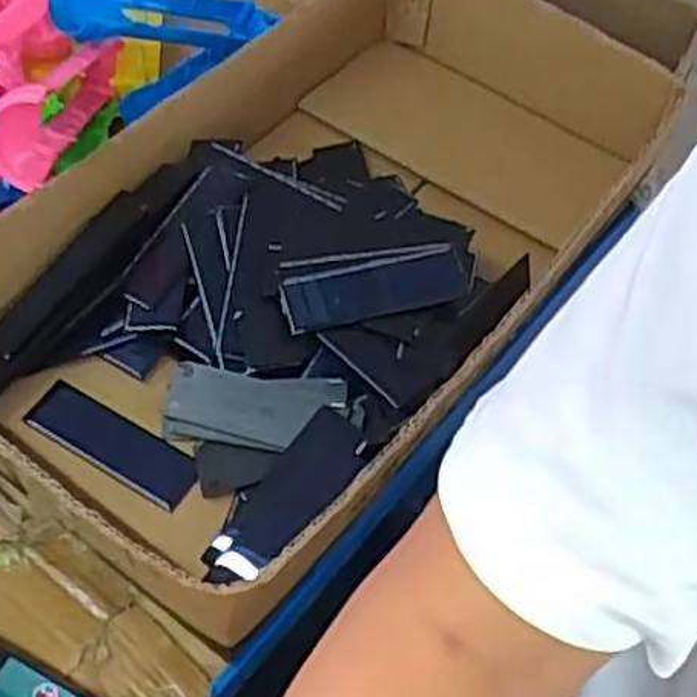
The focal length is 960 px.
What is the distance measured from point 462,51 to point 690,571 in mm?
482

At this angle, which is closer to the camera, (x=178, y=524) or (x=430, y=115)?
(x=178, y=524)

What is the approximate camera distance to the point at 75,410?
481 mm

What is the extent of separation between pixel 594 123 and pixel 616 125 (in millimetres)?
14

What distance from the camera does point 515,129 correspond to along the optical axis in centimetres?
66.9

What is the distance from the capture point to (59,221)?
0.500 meters

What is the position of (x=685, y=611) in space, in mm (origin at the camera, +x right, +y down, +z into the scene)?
(91, 71, 265)

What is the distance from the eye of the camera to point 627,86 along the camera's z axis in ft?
2.021

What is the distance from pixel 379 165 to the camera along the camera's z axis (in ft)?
2.013

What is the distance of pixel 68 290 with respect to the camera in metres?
0.497

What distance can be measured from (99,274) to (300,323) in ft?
0.373

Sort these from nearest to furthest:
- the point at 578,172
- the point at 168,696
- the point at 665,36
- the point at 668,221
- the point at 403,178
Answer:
the point at 668,221, the point at 168,696, the point at 403,178, the point at 578,172, the point at 665,36

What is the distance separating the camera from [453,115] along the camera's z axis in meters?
0.673

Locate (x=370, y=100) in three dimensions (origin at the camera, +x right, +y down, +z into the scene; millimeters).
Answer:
(15, -169, 660)

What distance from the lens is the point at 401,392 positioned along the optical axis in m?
0.471

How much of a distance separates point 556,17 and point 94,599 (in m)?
0.434

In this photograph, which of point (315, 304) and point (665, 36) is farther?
point (665, 36)

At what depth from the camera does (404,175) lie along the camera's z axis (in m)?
0.609

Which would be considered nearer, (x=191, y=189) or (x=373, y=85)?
(x=191, y=189)

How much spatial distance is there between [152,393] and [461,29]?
1.110 feet

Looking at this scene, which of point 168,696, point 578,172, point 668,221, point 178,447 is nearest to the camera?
point 668,221

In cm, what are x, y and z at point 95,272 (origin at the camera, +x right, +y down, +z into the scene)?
(-13.4, -4.0, 50.4)
